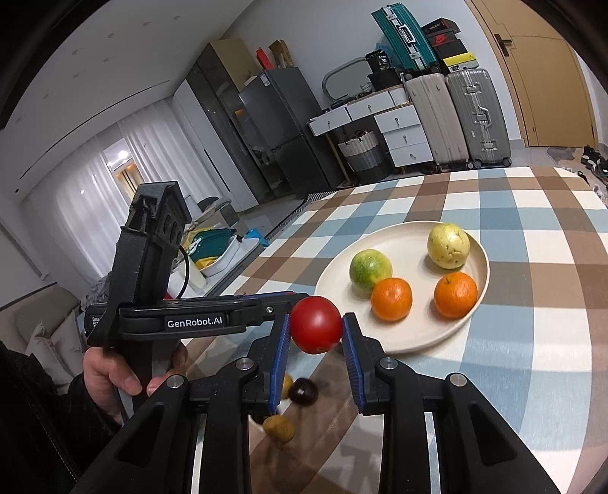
> Please tell me the depth of the point at [219, 256] as seen from the camera. Use metres.
0.855
> Is the point at [499, 337] located more distant from the camera compared to the point at [267, 201]?
no
> Which is closest to the camera between the point at [342, 201] and the point at [173, 353]?
point at [173, 353]
> Which would the camera see as farther away: the point at [322, 376] or the point at [363, 97]?
point at [363, 97]
> How distant is the point at [219, 256] from the point at [499, 337]? Use metres.
0.890
> Kindly provide the distance between the point at [342, 201] and the point at [173, 353]. Use metres.
0.510
